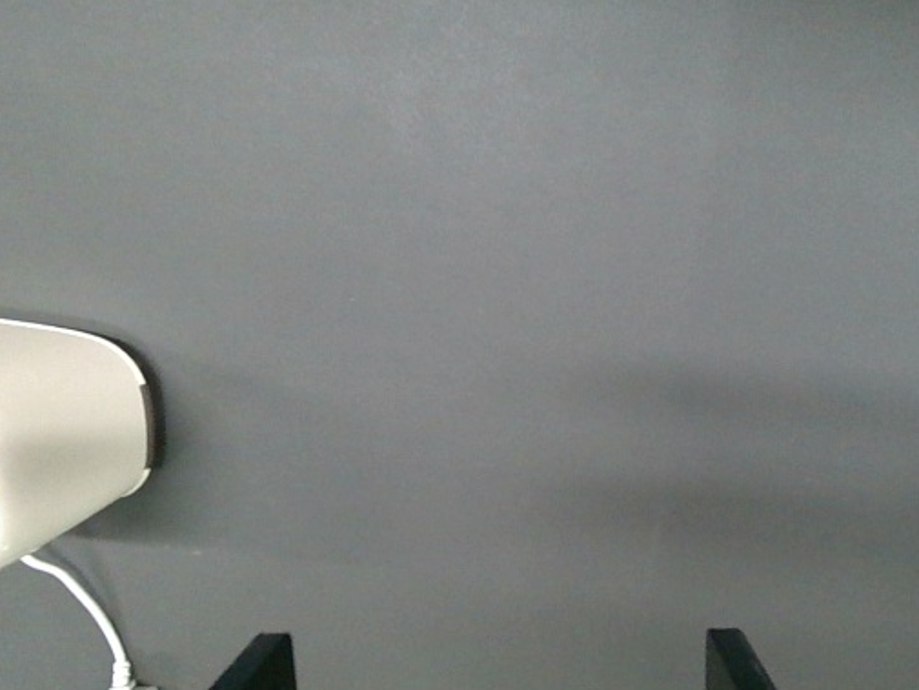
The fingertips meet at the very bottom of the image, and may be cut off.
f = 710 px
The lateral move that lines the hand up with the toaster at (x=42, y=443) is 30.2 cm to the left.
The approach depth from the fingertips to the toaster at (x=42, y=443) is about 26.9 cm.
